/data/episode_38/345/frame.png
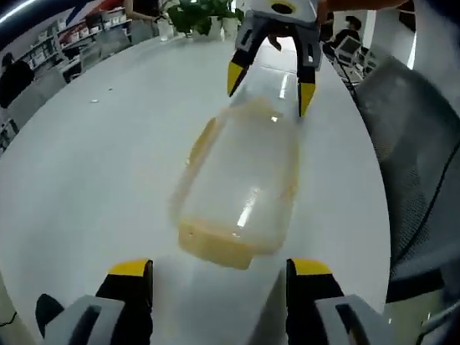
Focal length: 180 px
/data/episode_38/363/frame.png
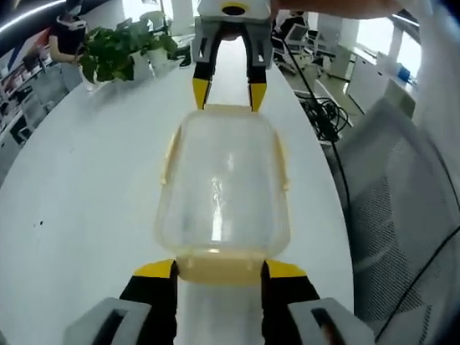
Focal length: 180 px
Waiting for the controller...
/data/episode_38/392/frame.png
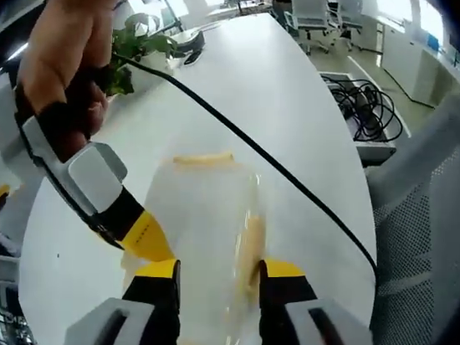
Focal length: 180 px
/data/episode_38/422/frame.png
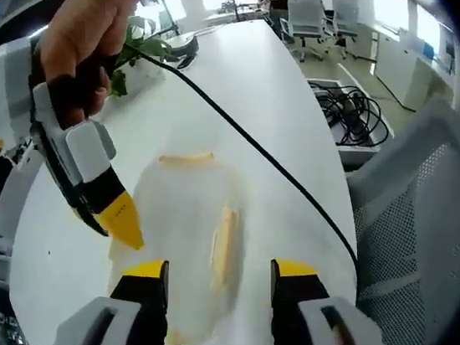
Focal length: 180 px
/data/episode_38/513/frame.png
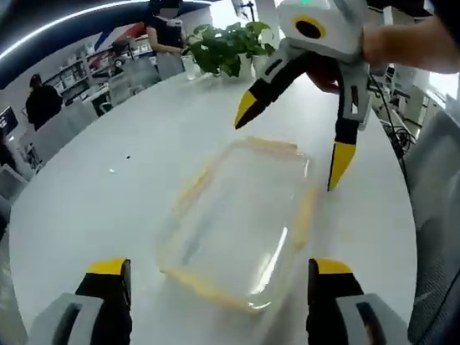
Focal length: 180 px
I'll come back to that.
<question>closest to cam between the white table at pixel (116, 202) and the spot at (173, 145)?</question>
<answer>the white table at pixel (116, 202)</answer>
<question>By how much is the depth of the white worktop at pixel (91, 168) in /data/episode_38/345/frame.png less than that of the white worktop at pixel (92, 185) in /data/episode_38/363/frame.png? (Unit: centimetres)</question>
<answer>8.3 centimetres</answer>
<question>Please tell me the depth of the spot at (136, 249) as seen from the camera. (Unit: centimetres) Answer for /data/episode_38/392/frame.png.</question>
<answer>around 8.8 centimetres</answer>
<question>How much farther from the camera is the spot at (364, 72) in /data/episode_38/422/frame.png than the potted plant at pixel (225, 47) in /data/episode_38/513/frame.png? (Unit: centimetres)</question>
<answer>120.0 centimetres</answer>
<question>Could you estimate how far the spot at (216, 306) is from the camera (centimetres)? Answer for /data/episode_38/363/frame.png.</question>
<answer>around 16.7 centimetres</answer>
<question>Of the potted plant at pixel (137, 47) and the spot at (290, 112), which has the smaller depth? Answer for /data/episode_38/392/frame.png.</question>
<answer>the spot at (290, 112)</answer>
